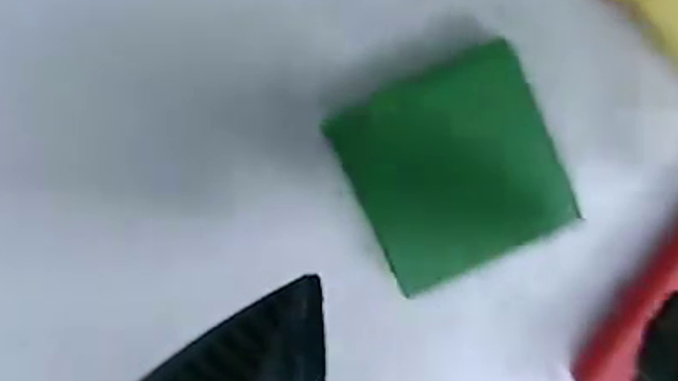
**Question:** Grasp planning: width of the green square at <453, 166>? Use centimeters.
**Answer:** My estimate is 3.5 centimeters.

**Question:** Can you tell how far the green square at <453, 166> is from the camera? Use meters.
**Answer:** Its depth is about 0.134 meters.

